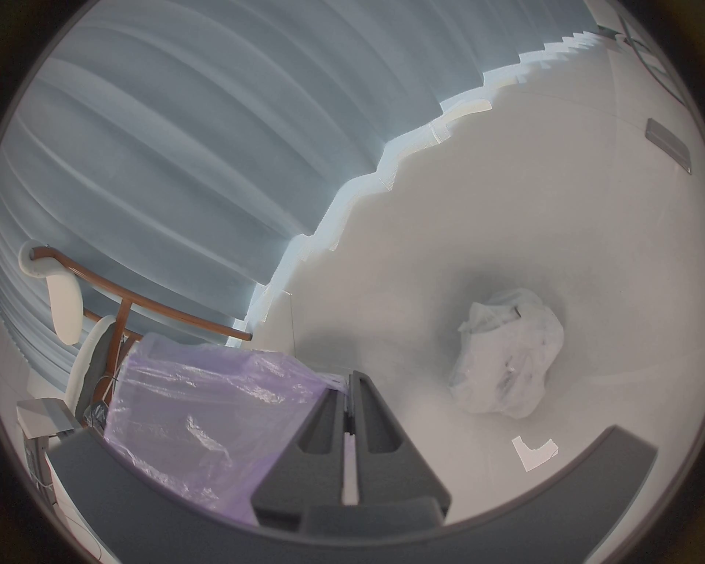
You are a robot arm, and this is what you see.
Input: Along the viewing direction, how far away is the surface at 273,242?
Output: 516 millimeters
Input: Which is the more faraway one, the surface at 304,290 or the surface at 414,422?
Output: the surface at 304,290
Input: What's the z-distance of the surface at 235,234 from the camera?
Output: 440 millimeters
Input: What's the z-distance of the surface at 353,172 from the camera?
Output: 441 millimeters
Input: Guess how far the surface at 299,111 is from the lens.
Output: 300 millimeters
Input: Distance between the surface at 353,172 and the surface at 299,111 please
Output: 194 millimeters
Input: Tell me how far it is between the surface at 304,290 and the surface at 273,242.
Output: 205 millimeters
